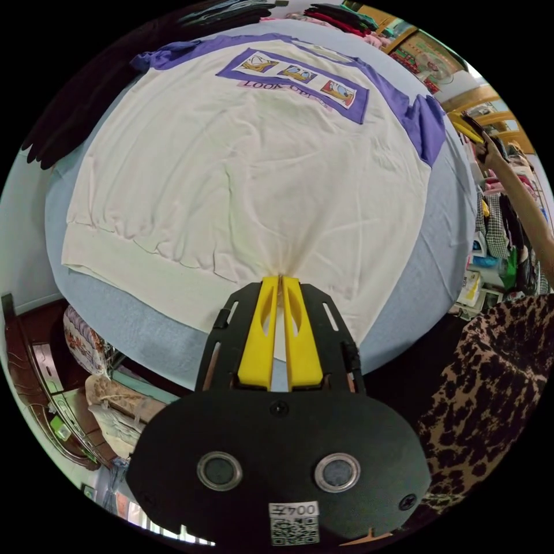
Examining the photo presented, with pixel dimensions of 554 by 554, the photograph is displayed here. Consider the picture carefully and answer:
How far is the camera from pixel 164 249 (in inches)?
5.61

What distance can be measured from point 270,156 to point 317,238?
0.108 m

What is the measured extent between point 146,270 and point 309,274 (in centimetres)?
18.2

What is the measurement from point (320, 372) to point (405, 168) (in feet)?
1.027

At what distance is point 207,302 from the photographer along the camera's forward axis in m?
0.160

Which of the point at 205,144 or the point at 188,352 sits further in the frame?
the point at 188,352

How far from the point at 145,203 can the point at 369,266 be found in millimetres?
281

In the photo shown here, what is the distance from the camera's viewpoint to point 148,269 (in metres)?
0.145

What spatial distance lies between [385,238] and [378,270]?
4.5 cm

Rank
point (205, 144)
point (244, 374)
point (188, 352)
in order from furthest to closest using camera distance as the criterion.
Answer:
1. point (188, 352)
2. point (205, 144)
3. point (244, 374)

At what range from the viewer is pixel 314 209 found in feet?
0.542

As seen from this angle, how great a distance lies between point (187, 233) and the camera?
0.143 m

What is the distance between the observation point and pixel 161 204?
0.137 meters

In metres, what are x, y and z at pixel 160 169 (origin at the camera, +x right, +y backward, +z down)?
(-0.138, -0.131, -0.132)

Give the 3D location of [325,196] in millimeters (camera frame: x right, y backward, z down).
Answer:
(52, -165, -97)

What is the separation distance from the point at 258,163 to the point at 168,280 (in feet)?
0.522

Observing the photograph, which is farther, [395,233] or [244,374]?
[395,233]

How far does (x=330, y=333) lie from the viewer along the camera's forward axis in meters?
0.078

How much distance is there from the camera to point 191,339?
0.172 m

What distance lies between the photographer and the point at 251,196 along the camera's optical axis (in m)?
0.148

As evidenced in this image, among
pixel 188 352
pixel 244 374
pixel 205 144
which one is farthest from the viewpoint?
pixel 188 352

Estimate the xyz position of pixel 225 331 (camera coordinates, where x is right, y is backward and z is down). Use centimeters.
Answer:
(-2.7, -7.8, 2.5)
